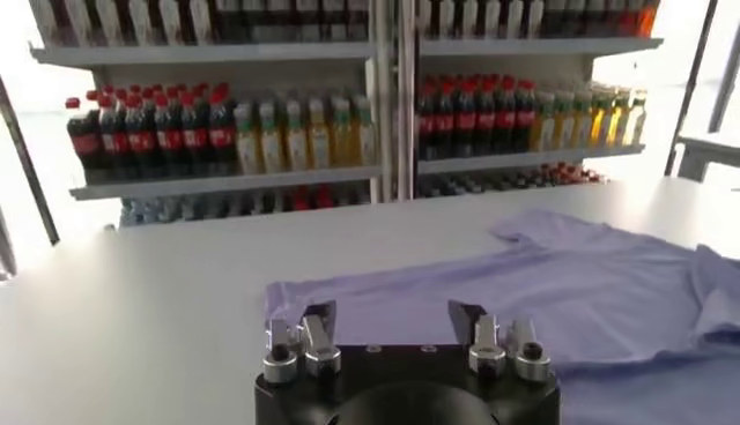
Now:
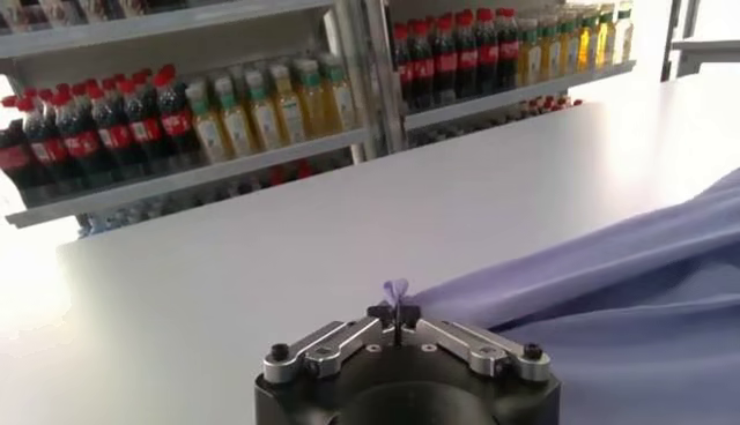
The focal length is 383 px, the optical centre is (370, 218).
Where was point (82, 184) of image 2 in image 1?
[135, 173]
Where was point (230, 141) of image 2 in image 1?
[263, 158]
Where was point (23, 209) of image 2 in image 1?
[84, 186]
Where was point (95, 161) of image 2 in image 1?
[149, 156]
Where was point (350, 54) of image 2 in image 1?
[382, 100]
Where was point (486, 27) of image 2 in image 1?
[507, 94]
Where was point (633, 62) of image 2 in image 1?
[642, 146]
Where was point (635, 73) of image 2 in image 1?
[643, 156]
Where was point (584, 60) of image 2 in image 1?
[596, 137]
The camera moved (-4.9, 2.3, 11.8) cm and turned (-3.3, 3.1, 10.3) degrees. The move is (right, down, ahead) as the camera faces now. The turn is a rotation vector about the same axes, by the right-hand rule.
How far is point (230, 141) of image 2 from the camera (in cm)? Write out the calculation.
In image 1: (263, 158)
Lens distortion: small
With the camera's turn undone = (263, 158) rotated by (3.3, -3.1, -10.3) degrees = (228, 157)
Parallax in y = 157 - 141 = 16 px
Pixels from centre = 157 - 218 = -61 px
Depth = (focal length × move down - pixels from centre × move ahead) / parallax = (383 × 2.3 - (-61) × 11.8) / 16 = (880.9 - (-719.8)) / 16 = 1600.7 / 16 = 100.0 cm
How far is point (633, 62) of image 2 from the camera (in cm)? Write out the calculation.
In image 1: (642, 146)
Lens distortion: small
With the camera's turn undone = (642, 146) rotated by (3.3, -3.1, -10.3) degrees = (597, 81)
Parallax in x = 597 - 633 = -36 px
Pixels from centre = 597 - 370 = 227 px
Depth = (focal length × move right - pixels from centre × move ahead) / parallax = (383 × (-4.9) - 227 × 11.8) / (-36) = (-1876.7 - 2678.6) / (-36) = -4555.3 / (-36) = 126.5 cm
